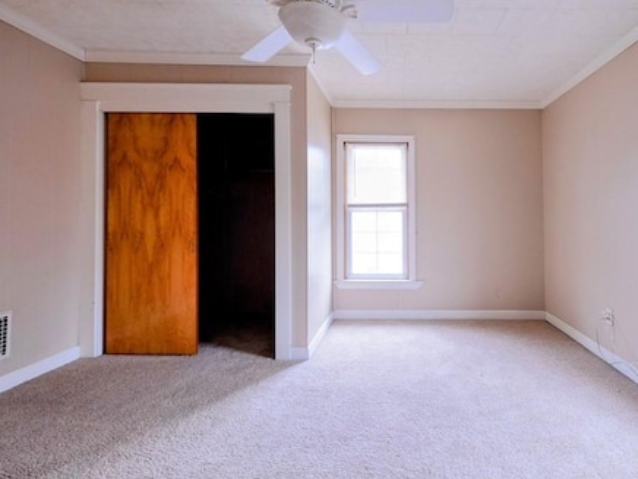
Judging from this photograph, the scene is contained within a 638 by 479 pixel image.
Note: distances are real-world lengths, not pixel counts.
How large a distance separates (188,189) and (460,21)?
7.69 ft

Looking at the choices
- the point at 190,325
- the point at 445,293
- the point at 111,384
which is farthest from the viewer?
the point at 445,293

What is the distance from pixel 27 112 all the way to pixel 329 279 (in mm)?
2756

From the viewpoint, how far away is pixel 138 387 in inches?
99.9

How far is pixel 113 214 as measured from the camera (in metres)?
3.19

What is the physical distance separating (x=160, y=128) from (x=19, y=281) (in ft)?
4.80

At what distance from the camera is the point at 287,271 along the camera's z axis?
2962 mm

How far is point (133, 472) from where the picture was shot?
165 centimetres

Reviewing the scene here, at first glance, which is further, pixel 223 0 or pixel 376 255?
pixel 376 255

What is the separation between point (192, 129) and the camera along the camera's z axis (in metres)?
3.12

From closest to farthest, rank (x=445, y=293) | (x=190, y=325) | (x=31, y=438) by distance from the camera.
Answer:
(x=31, y=438) < (x=190, y=325) < (x=445, y=293)

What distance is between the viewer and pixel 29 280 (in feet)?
8.93

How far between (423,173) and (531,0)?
208cm

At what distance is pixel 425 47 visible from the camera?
271 centimetres

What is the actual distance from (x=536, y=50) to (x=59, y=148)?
3657 millimetres

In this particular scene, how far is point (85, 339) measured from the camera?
313cm

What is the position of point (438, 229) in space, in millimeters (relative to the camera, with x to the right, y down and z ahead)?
(1368, -110, 4017)

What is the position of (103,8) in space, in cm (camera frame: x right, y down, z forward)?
(-131, -143, 249)

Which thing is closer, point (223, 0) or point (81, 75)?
point (223, 0)

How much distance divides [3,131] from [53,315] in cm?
129

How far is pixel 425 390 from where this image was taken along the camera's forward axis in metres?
2.29

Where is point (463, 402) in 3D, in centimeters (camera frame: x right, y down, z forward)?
(88, 99, 211)

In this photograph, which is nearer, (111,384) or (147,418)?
(147,418)
